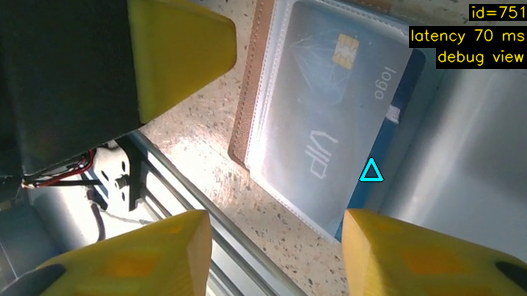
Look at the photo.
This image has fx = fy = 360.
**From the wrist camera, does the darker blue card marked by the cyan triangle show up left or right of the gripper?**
Right for the darker blue card marked by the cyan triangle.

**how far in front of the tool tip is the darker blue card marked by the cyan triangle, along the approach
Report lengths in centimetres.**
3.5 centimeters forward.

